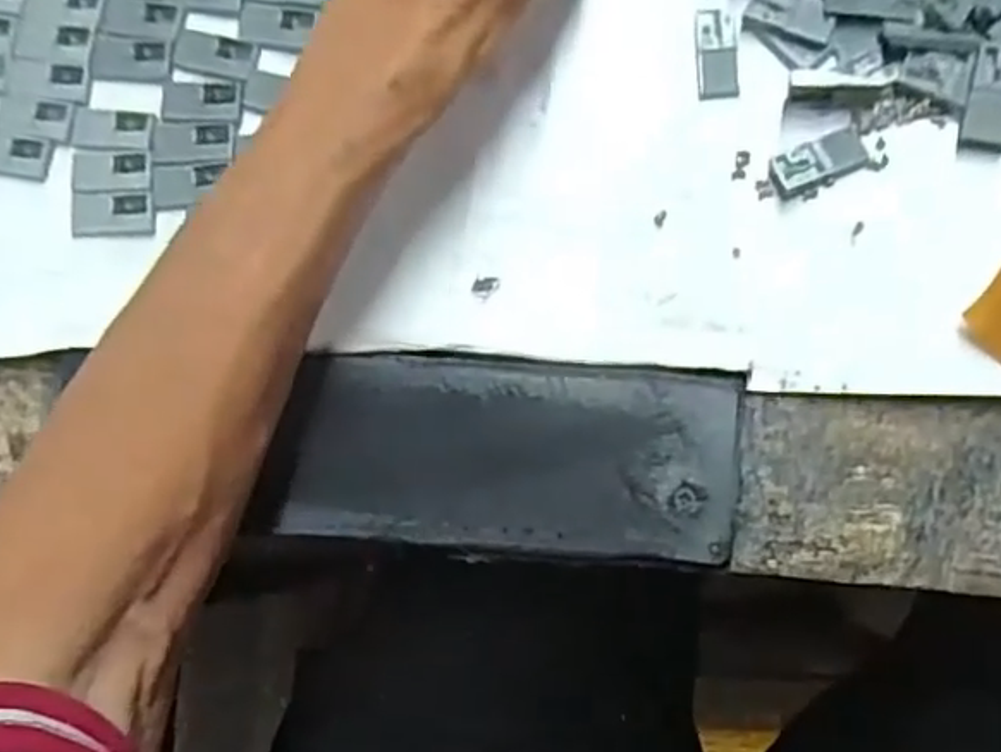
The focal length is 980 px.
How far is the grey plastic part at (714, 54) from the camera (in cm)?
31.6
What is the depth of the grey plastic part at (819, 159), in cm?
30.7
